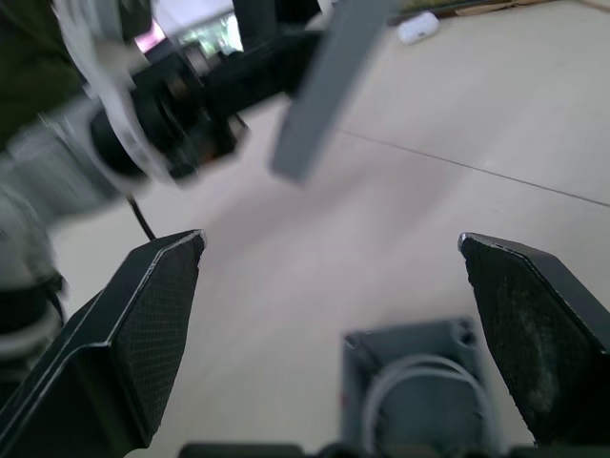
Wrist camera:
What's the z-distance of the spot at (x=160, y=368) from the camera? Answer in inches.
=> 3 in
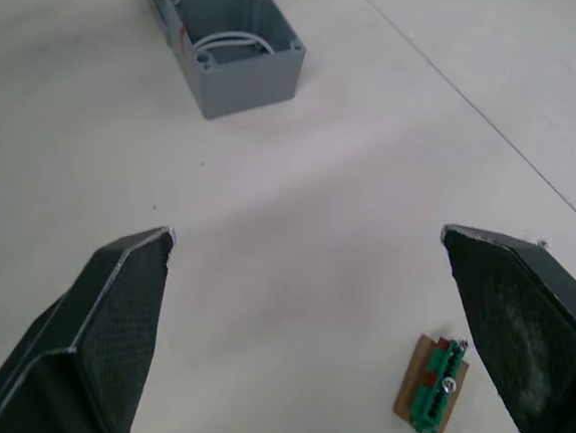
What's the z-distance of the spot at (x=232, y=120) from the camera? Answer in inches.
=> 11 in
